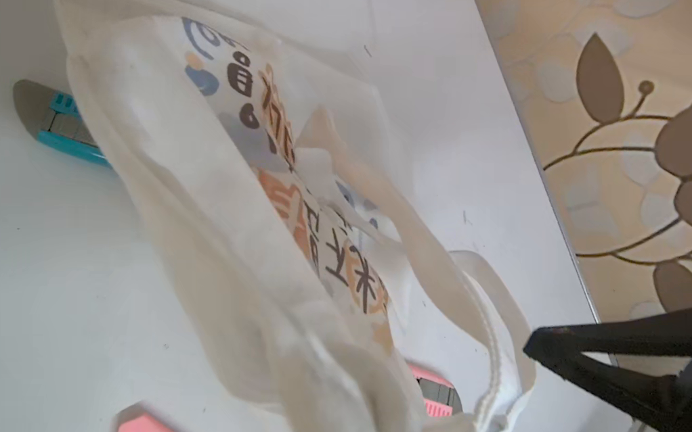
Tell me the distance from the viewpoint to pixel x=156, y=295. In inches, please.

Somewhere near 11.9 inches.

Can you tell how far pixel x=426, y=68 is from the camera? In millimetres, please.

The camera is 494 millimetres from pixel x=426, y=68.

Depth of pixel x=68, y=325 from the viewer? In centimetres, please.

It's 27.5 centimetres away.

